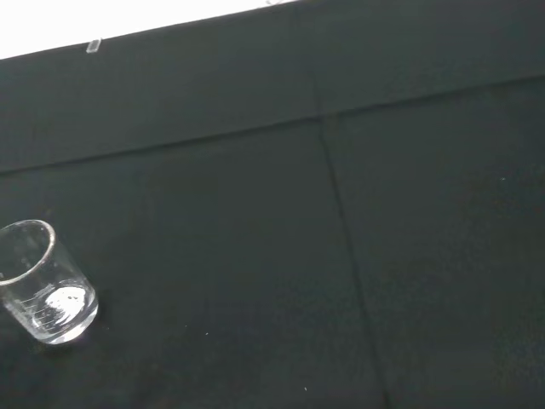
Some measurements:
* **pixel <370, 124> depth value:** 0.620 meters
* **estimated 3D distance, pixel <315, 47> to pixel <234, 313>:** 0.454 meters
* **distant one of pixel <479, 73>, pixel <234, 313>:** Pixel <479, 73>
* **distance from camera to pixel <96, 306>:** 0.489 meters
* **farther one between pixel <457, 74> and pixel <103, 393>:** Pixel <457, 74>
